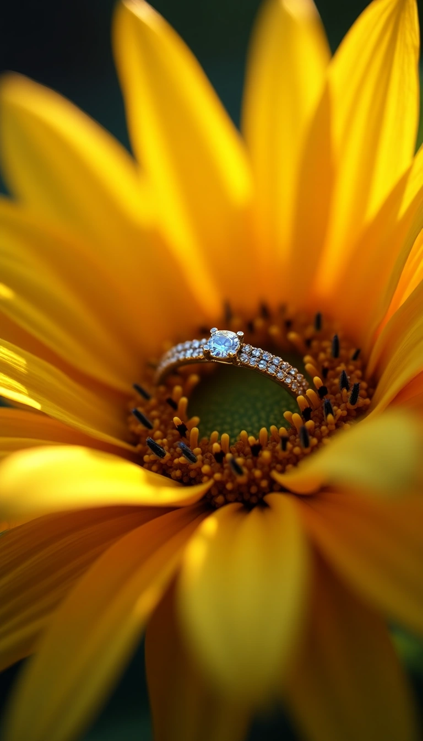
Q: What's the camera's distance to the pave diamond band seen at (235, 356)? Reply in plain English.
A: Measured from the camera, the pave diamond band seen at (235, 356) is 0.145 m away.
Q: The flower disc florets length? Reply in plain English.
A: Based on the photo, the length of the flower disc florets is estimated at 0.031 m.
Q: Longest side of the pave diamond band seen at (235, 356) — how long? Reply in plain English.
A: The physical length of the pave diamond band seen at (235, 356) comes to roughly 0.019 m.
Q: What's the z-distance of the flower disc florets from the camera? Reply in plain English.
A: From where the picture was taken, the flower disc florets is about 0.136 m away.
